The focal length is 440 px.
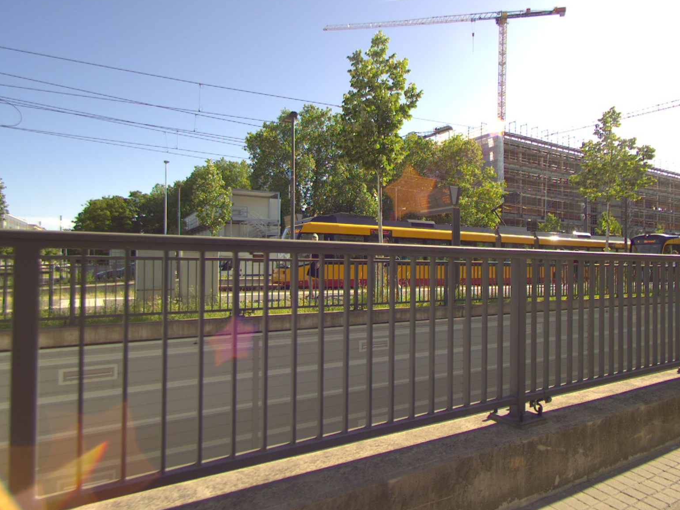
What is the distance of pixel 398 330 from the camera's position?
30.1 feet

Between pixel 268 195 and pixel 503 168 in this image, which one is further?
pixel 503 168

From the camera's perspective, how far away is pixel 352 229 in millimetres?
19796

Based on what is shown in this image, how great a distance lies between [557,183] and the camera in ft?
244

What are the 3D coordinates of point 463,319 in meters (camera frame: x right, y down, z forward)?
(2.85, 1.44, 10.06)

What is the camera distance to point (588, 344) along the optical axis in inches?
502

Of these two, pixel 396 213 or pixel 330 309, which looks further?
pixel 396 213

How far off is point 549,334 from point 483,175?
48304 mm

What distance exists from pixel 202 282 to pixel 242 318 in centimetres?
262

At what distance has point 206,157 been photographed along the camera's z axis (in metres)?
24.0

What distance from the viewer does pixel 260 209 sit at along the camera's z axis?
46298 millimetres

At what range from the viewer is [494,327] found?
35.0 feet

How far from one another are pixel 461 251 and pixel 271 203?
45544mm

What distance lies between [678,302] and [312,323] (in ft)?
18.6

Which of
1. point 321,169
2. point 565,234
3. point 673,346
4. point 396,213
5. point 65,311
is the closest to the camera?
point 673,346

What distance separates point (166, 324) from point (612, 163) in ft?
49.3

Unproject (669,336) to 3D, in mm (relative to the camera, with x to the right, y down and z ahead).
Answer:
(2818, 670, 3708)

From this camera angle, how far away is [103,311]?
8056 millimetres

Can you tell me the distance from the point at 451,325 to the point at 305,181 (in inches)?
2068

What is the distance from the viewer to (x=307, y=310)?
8180 mm

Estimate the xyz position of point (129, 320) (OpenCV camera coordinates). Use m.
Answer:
(-3.17, 0.95, 6.57)

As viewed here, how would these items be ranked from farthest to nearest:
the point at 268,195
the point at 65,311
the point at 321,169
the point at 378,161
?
the point at 321,169, the point at 268,195, the point at 378,161, the point at 65,311

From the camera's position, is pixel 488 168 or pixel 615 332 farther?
pixel 488 168
